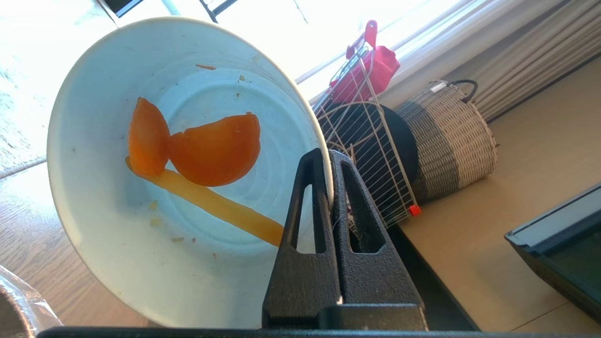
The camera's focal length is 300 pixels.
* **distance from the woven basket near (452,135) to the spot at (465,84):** 264 mm
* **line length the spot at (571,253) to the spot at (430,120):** 529 mm
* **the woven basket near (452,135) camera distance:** 980 mm
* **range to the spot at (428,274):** 894 mm
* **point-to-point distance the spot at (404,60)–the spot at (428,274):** 725 mm
